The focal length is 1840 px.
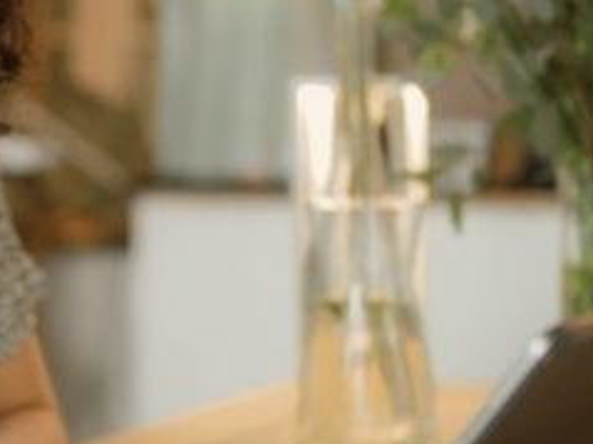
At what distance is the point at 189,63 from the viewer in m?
2.82

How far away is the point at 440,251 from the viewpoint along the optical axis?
89.3 inches

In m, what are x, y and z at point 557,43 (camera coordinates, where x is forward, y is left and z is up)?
(1.38, -0.19, 0.13)

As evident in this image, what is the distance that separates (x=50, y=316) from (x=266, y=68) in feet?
1.62

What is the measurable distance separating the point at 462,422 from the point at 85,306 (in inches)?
44.7

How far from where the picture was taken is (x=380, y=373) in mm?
1408

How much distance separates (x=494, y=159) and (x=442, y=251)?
8.7 inches

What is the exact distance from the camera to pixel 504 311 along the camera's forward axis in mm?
2249

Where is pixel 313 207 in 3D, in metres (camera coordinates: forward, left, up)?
(1.40, -0.01, 0.01)

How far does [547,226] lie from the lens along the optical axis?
2.22m

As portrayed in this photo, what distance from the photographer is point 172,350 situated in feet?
8.22

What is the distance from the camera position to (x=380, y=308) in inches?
55.3

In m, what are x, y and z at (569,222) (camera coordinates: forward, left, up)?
(1.42, -0.20, 0.00)

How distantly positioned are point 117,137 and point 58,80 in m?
0.22

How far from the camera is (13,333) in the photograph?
1.42 meters

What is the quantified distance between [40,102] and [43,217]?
0.50m

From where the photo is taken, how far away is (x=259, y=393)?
6.04 ft
